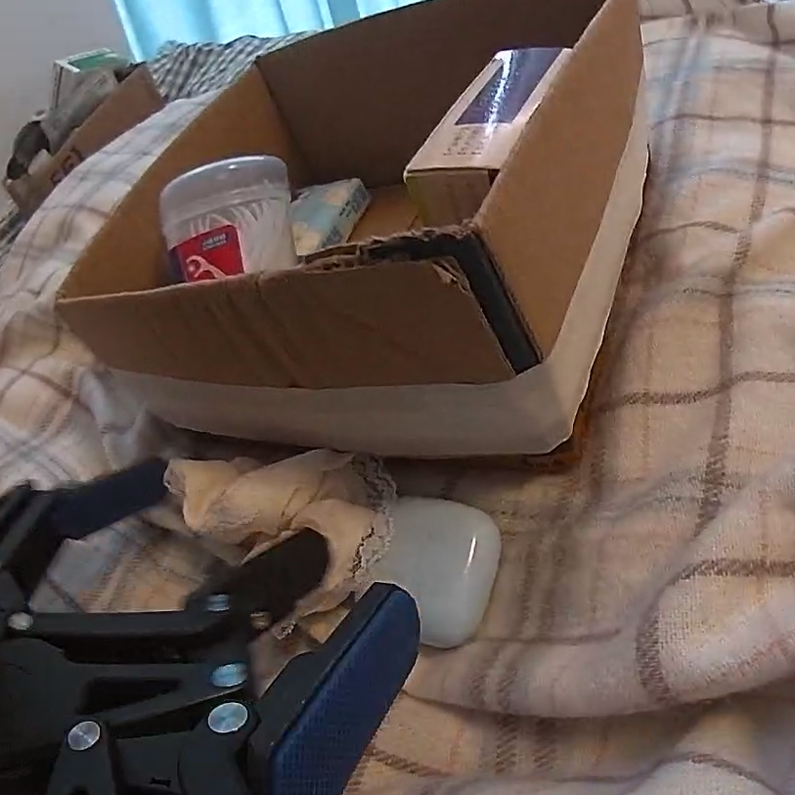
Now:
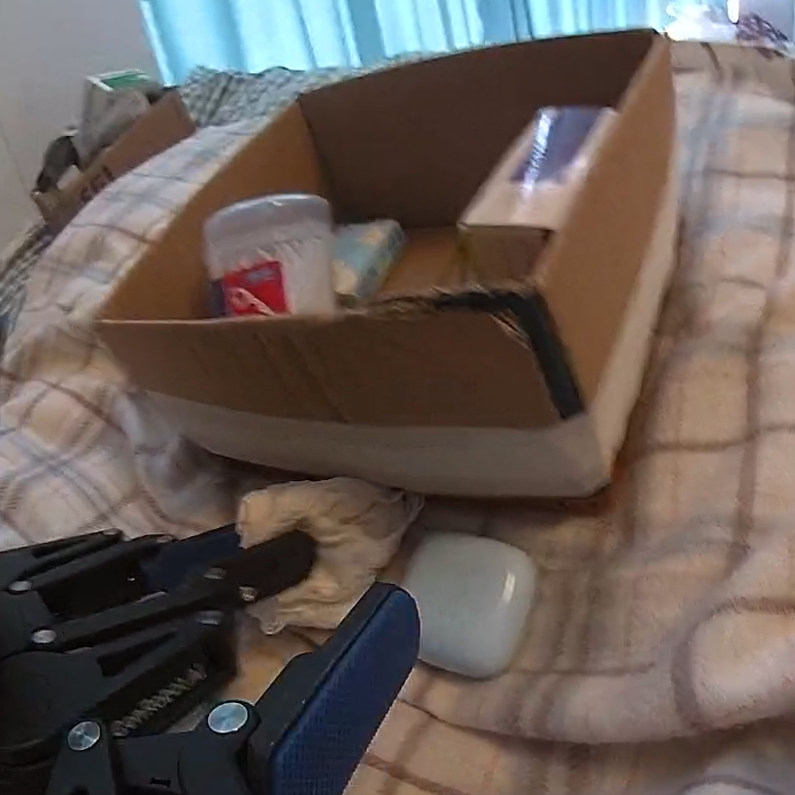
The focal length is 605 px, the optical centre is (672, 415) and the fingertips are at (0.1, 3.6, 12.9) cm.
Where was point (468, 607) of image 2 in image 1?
[432, 574]
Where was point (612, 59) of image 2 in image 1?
out of view
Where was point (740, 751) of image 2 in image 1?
[711, 725]
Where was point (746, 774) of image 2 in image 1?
[717, 751]
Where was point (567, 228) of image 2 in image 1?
[513, 166]
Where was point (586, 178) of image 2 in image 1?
[535, 115]
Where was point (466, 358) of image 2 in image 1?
[413, 311]
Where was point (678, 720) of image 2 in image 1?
[644, 693]
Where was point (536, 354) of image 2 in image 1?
[479, 301]
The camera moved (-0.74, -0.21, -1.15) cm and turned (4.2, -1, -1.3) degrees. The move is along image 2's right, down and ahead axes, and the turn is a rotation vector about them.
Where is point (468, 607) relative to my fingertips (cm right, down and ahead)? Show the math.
Match in image 1: (432, 574)
Lens distortion: too large to triangulate
Estimated depth ~ 18.5 cm
Right of the camera ~ -6.7 cm
Down from the camera ~ 6.3 cm
From the fingertips = (right, down, depth) - fingertips = (-6.7, 6.3, 18.5) - (0.1, 3.6, 12.9) = (-6.8, 2.7, 5.6) cm
If I closed now, would that point be between the fingertips? no
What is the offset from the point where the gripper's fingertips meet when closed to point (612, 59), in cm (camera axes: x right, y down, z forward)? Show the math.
Match in image 1: out of view, so can't triangulate
Estimated depth ~ 24.5 cm
Right of the camera ~ -2.8 cm
Down from the camera ~ -16.6 cm
From the fingertips = (right, down, depth) - fingertips = (-2.8, -16.6, 24.5) - (0.1, 3.6, 12.9) = (-2.9, -20.2, 11.6) cm
If I closed now, would that point be between the fingertips? no
